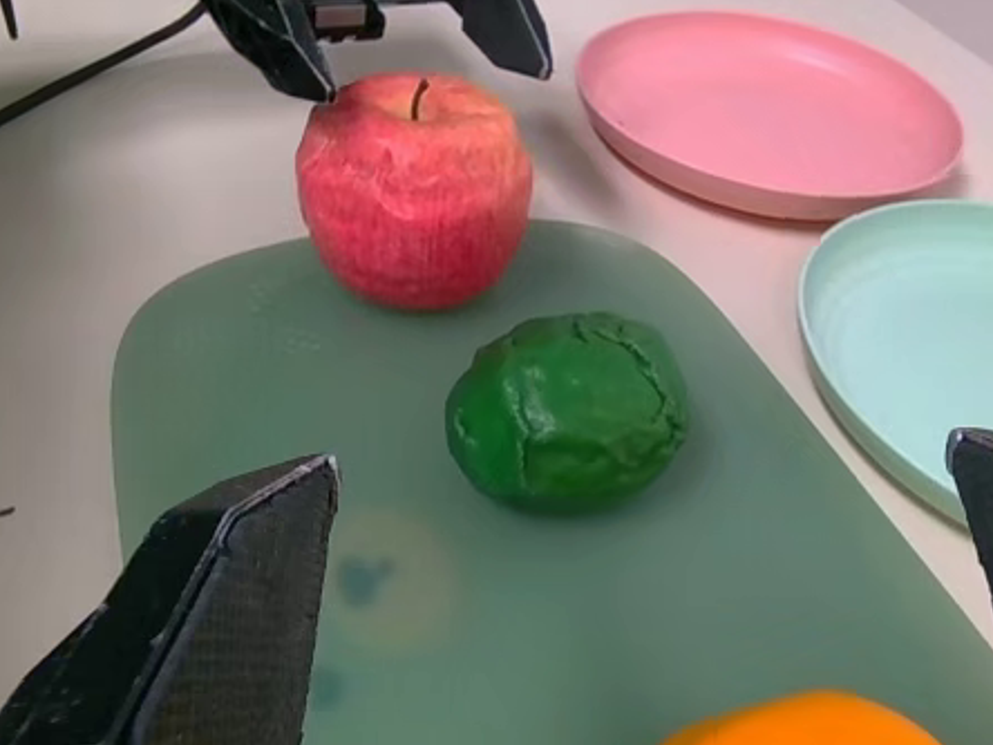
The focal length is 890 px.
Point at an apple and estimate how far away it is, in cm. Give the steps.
Pixel: (414, 166)
Opposite edges: (413, 74), (413, 309)
Size in the image = 309 - 74 = 235 px
Physical size ≈ 7.6 cm
Distance from the camera = focal length * physical size / size in the image = 890 * 7.6 / 235 = 28.8 cm
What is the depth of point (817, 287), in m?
0.346
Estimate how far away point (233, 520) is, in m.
0.074
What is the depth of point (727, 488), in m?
0.278
